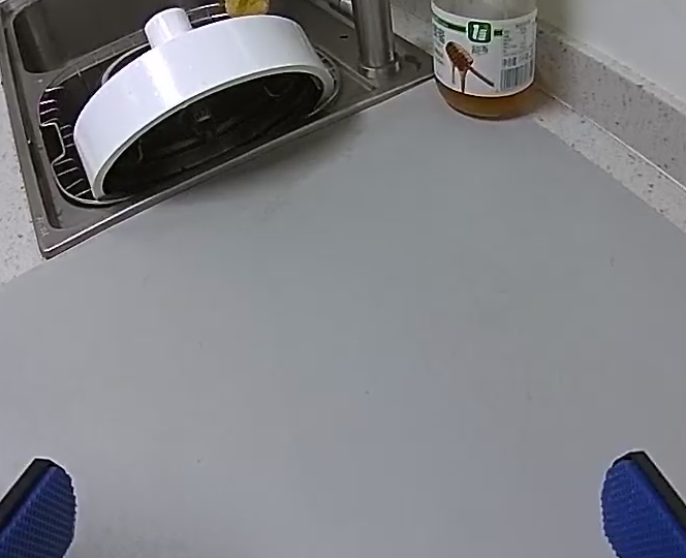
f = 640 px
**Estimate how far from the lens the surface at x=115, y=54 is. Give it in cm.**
Roughly 72.5 cm.

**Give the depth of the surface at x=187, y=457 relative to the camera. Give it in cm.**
I'd estimate 34.6 cm.

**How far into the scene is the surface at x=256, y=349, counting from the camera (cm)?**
It's roughly 39.1 cm from the lens.

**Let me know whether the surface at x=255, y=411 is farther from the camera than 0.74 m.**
No

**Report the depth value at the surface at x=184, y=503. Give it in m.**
About 0.327 m from the camera.

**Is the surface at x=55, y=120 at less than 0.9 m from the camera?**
Yes

